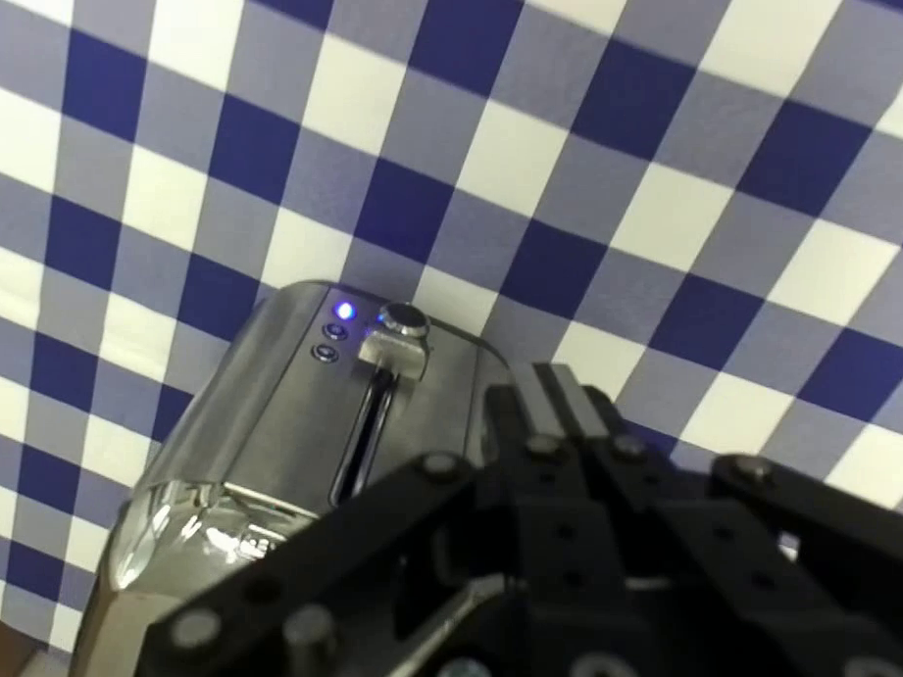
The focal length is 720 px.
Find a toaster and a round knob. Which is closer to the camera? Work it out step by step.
Toaster: at (351, 380), depth ~ 31.1 cm
Round knob: at (403, 319), depth ~ 34.5 cm
Comparison: 31.1 < 34.5
Closer: toaster
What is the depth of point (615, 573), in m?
0.09
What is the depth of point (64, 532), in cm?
50.9
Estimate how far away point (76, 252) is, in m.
0.41
